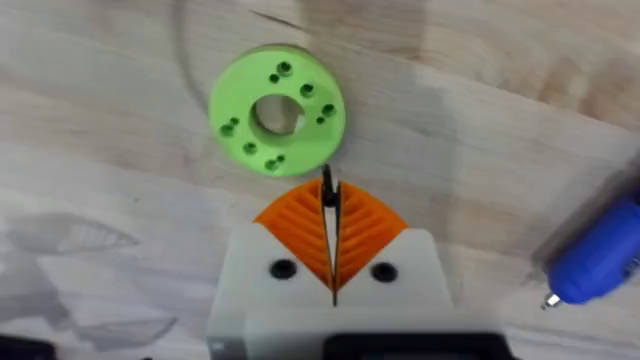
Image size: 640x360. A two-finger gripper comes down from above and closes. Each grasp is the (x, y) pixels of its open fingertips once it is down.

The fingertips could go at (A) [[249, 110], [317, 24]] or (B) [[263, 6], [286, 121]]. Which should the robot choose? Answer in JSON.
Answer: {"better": "B", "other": "finger_hits_object"}

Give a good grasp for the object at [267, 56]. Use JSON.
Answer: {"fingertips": [[198, 89], [275, 109]]}

